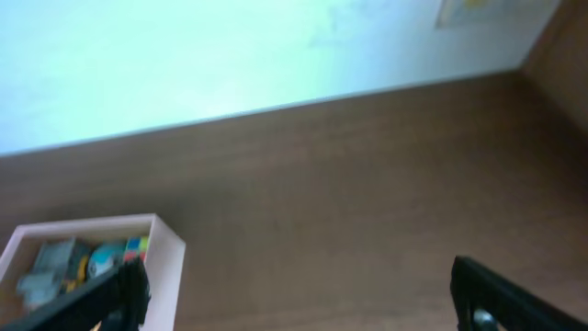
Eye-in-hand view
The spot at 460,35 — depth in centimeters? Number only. 55.5
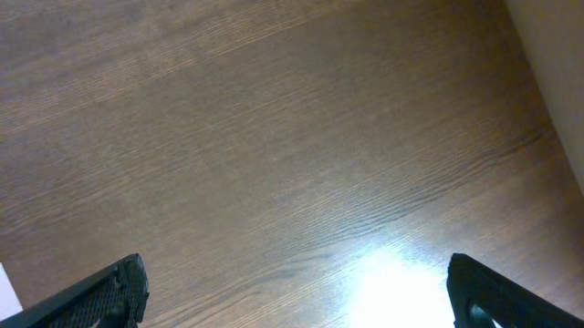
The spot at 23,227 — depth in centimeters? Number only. 30.7
